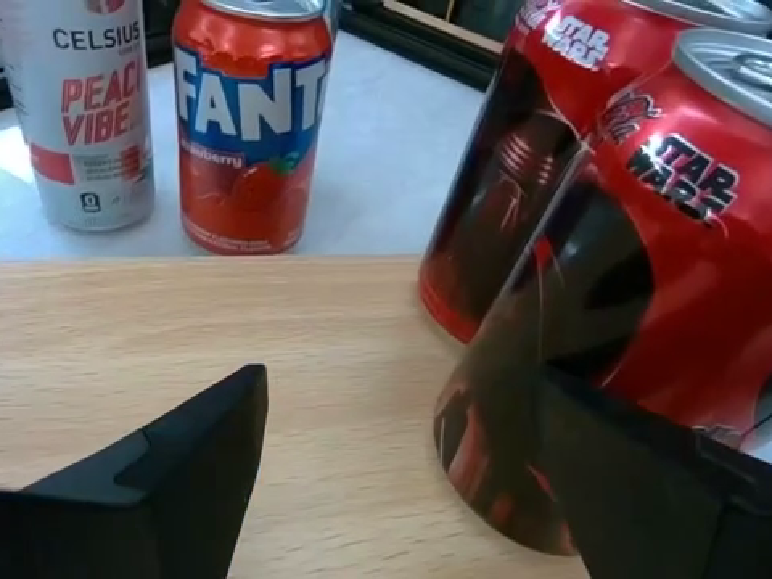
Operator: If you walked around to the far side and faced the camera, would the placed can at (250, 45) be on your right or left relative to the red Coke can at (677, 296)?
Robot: Right
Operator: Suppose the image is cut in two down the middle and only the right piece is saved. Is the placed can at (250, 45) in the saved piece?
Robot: No
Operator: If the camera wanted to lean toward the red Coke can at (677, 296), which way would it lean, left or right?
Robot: Right
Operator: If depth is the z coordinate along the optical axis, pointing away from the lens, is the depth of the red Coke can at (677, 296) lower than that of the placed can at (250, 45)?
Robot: Yes
